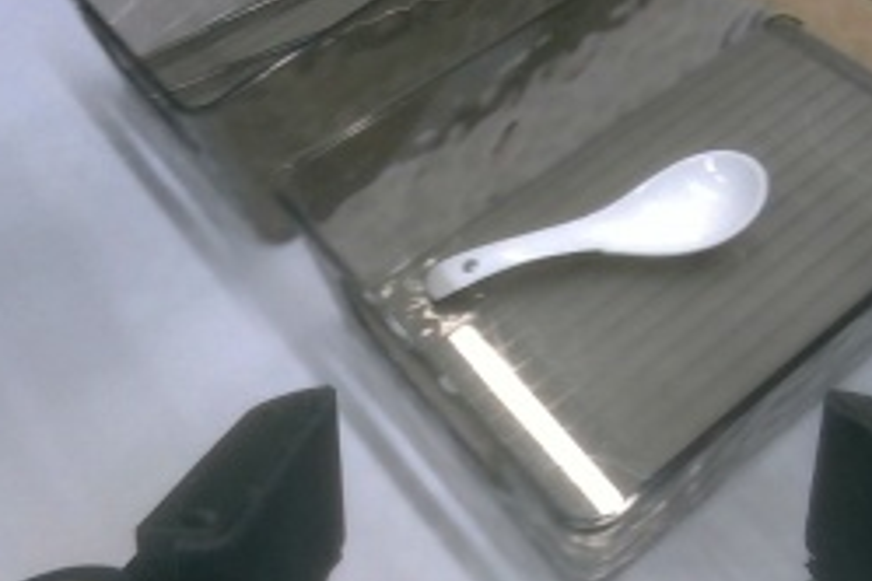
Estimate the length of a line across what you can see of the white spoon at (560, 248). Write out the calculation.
Actual size ≈ 13.4 cm
Edges: (428, 293), (763, 181)
Size in the image = sqrt((763 - 428)^2 + (293 - 181)^2) = 353 px
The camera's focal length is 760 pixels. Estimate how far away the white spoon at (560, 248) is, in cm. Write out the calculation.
Distance = focal length * actual size / size in the image = 760 * 13.4 / 353 = 28.8 cm
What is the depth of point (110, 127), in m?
0.367
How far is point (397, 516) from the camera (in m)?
0.266
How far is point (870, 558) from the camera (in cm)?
8.6
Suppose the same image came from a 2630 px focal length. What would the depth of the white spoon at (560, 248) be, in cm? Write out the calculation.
Distance = focal length * actual size / size in the image = 2630 * 13.4 / 353 = 99.8 cm
